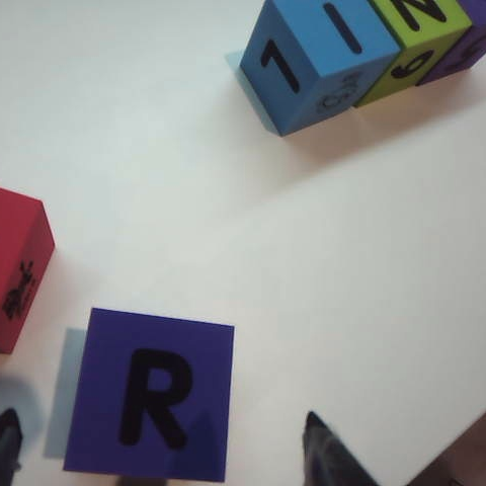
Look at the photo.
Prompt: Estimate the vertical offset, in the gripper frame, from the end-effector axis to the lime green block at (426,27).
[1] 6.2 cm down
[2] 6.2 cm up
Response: 2

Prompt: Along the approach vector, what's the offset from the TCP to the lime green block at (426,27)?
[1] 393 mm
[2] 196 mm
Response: 2

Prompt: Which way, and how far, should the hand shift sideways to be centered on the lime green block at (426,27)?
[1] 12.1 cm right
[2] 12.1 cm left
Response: 1

